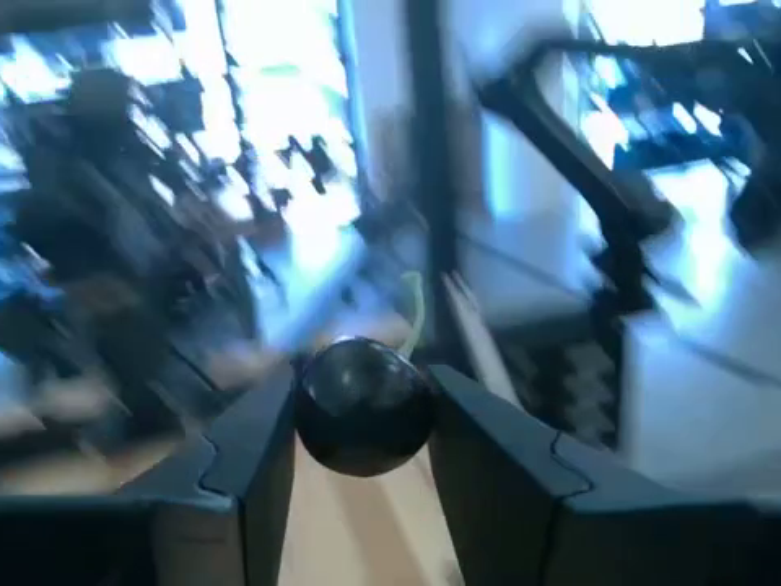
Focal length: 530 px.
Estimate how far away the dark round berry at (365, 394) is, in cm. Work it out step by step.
True size: about 2.6 cm
Edges: (365, 337), (365, 476)
Size in the image = 476 - 337 = 139 px
Depth = focal length * true size / size in the image = 530 * 2.6 / 139 = 9.9 cm
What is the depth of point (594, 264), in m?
0.672
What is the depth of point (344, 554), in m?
0.384
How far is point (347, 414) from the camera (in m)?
0.096
